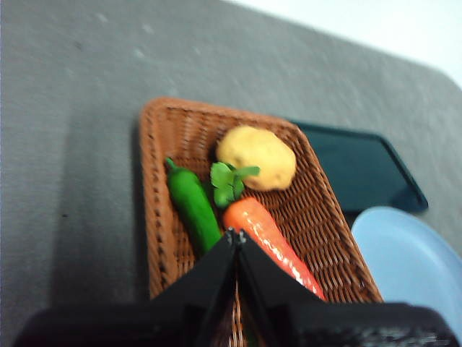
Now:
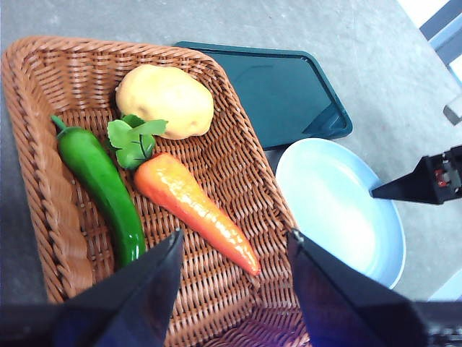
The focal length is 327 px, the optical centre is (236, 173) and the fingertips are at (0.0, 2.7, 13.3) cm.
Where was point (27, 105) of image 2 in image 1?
[156, 144]
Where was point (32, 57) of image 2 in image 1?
[161, 111]
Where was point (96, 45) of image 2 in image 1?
[207, 108]
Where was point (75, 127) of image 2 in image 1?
[183, 168]
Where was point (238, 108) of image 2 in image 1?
[318, 168]
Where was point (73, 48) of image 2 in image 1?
[190, 108]
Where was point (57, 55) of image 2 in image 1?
[177, 112]
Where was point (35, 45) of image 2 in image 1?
[164, 103]
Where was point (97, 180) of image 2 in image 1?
[195, 211]
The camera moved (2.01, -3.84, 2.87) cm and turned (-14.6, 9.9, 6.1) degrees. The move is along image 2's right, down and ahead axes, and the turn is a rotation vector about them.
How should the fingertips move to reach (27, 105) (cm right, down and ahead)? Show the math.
Match in image 1: (156, 144)
Lens distortion: small
Corrected for the turn = (156, 144) rotated by (14.6, -9.9, -6.1) degrees = (78, 65)
Shift in x = 78 − 27 = 51 px
Pixels from centre = 78 − 236 = -158 px
Depth = (focal length × move right − pixels from centre × move ahead) ÷ shift = (327 × 2.01 − (-158) × 2.87) ÷ 51 = (657.27 − (-453.46)) ÷ 51 = 1110.73 ÷ 51 = 21.8 cm
Right of the camera = (x − centre x) × depth ÷ focal length = (27 − 236) × 21.8 ÷ 327 = -13.9 cm
Down from the camera = (y − centre y) × depth ÷ focal length = (105 − 173) × 21.8 ÷ 327 = -4.5 cm
Offset = (right, down, depth) − fingertips = (-13.9, -4.5, 21.8) − (0.0, 2.7, 13.3) = (-13.9, -7.2, 8.5) cm
Would the fingertips close on that exact spot? no
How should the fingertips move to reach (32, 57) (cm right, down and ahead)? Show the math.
Match in image 1: (161, 111)
Lens distortion: small
Corrected for the turn = (161, 111) rotated by (14.6, -9.9, -6.1) degrees = (76, 24)
Shift in x = 76 − 32 = 44 px
Pixels from centre = 76 − 236 = -160 px
Depth = (focal length × move right − pixels from centre × move ahead) ÷ shift = (327 × 2.01 − (-160) × 2.87) ÷ 44 = (657.27 − (-459.2)) ÷ 44 = 1116.47 ÷ 44 = 25.4 cm
Right of the camera = (x − centre x) × depth ÷ focal length = (32 − 236) × 25.4 ÷ 327 = -15.8 cm
Down from the camera = (y − centre y) × depth ÷ focal length = (57 − 173) × 25.4 ÷ 327 = -9.0 cm
Offset = (right, down, depth) − fingertips = (-15.8, -9.0, 25.4) − (0.0, 2.7, 13.3) = (-15.8, -11.7, 12.1) cm
Would the fingertips close on that exact spot? no
